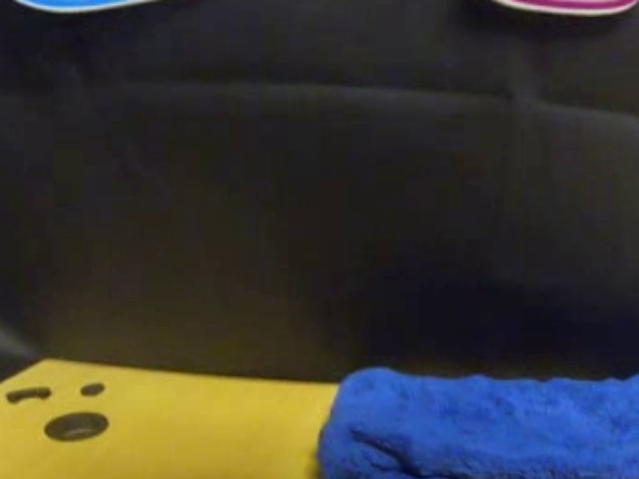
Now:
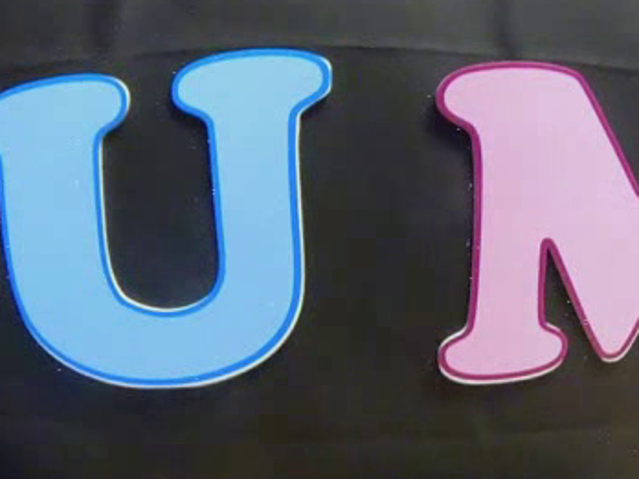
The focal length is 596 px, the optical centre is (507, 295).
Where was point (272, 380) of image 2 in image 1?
[258, 8]
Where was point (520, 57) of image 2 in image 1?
out of view
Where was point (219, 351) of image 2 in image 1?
out of view
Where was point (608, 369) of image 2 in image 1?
out of view
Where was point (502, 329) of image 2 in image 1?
out of view
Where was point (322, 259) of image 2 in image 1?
out of view
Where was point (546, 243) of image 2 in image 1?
out of view
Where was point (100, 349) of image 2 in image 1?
out of view
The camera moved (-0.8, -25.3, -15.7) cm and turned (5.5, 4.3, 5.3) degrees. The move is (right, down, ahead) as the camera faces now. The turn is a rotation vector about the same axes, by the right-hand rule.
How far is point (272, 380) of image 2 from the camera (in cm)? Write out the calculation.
Match in image 1: (258, 8)
Lens distortion: too large to triangulate
Depth ≈ 48.4 cm
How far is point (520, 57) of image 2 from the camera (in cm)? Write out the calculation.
Match in image 1: out of view, so can't triangulate
Depth ≈ 46.1 cm
